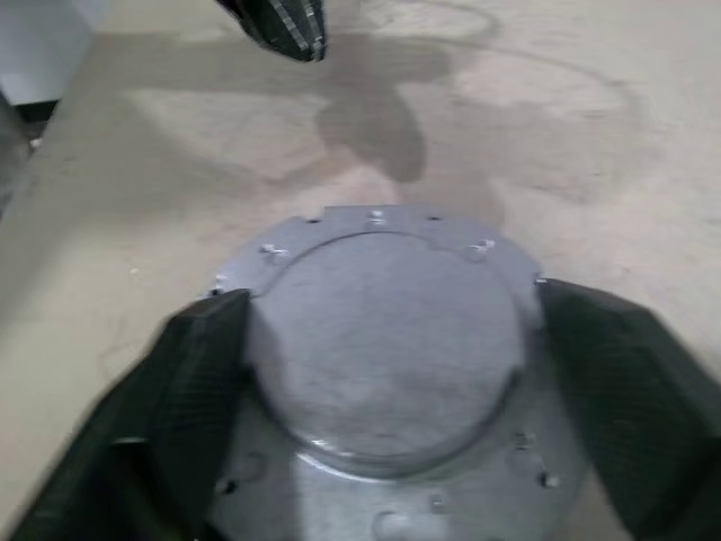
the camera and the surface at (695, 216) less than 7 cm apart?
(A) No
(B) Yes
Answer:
A
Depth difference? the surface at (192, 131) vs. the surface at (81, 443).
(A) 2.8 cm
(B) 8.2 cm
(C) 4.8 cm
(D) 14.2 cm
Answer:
D
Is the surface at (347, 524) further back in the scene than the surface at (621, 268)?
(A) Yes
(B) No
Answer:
B
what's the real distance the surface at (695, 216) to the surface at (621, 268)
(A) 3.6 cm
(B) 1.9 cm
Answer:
A
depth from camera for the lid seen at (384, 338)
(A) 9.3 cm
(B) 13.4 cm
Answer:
A
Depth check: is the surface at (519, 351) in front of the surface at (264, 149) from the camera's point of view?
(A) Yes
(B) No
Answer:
A
